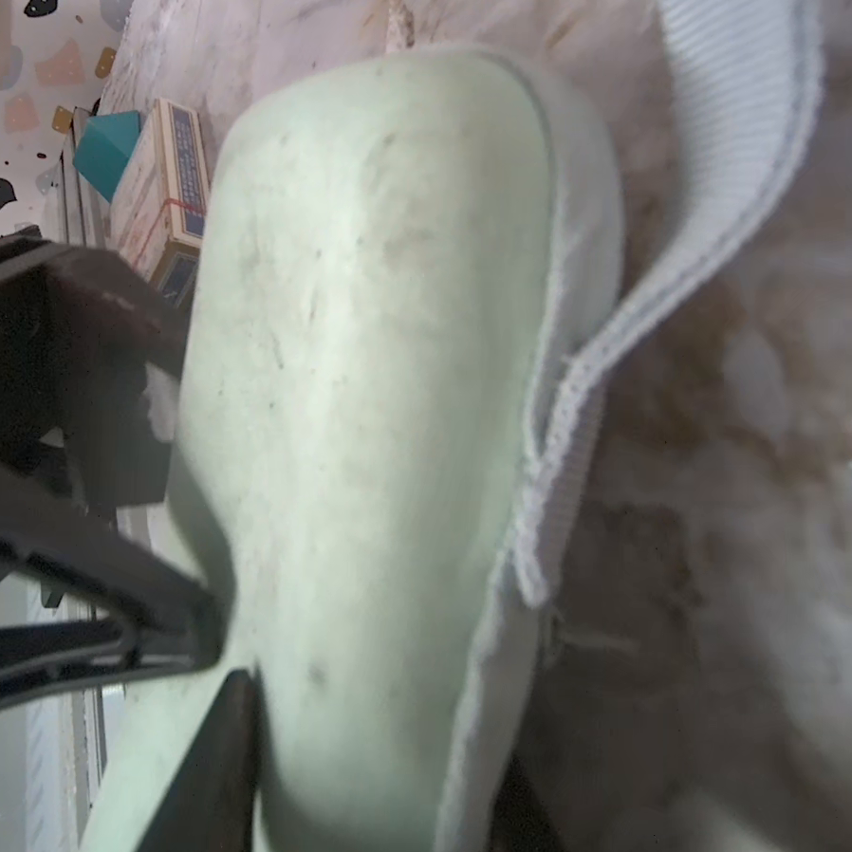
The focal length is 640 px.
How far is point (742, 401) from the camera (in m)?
0.080
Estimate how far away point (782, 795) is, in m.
0.069
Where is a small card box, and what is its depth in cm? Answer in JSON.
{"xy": [173, 186], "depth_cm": 23.5}
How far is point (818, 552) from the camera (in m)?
0.070
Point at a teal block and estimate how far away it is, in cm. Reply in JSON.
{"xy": [104, 153], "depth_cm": 34.0}
